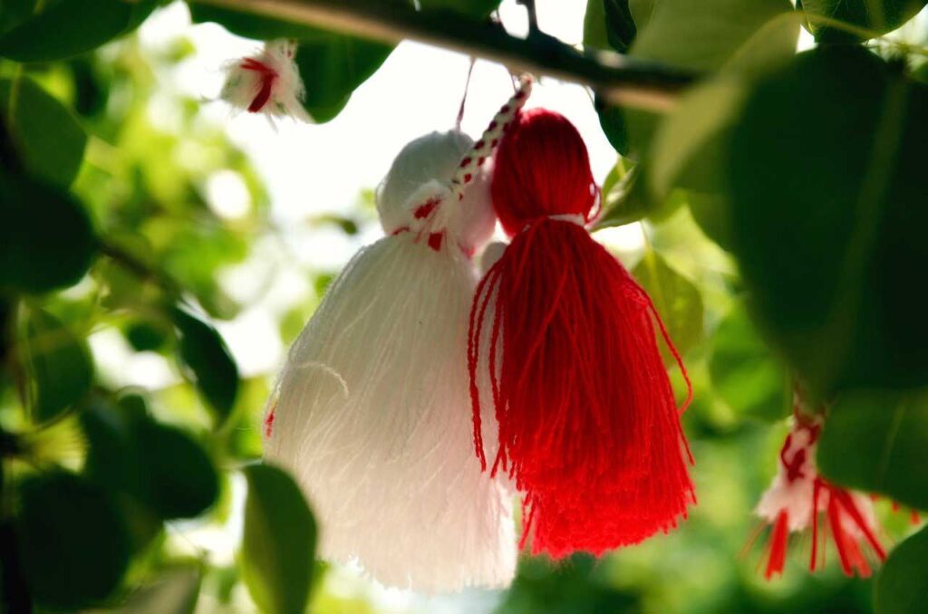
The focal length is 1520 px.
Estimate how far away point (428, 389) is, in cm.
31.7
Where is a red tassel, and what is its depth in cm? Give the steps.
Location: (573, 358)
Opposite edges: (525, 113), (610, 547)
Size in pixels = √((610 - 525)² + (547 - 113)²) = 442 px
Physical size ≈ 9.2 cm
Distance = focal length · physical size / size in pixels = 1520 · 9.2 / 442 = 31.6 cm
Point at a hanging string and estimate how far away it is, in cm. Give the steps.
Location: (490, 137)
Opposite edges: (452, 194), (531, 76)
Size in pixels = √((531 - 452)² + (194 - 76)²) = 142 px
Physical size ≈ 3.0 cm
Distance = focal length · physical size / size in pixels = 1520 · 3.0 / 142 = 32.1 cm
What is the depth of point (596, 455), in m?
0.305
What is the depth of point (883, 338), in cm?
20.7
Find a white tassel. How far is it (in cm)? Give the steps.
Location: (399, 391)
Opposite edges: (395, 584), (410, 143)
Size in pixels = √((410 - 395)² + (584 - 143)²) = 441 px
Physical size ≈ 9.4 cm
Distance = focal length · physical size / size in pixels = 1520 · 9.4 / 441 = 32.4 cm
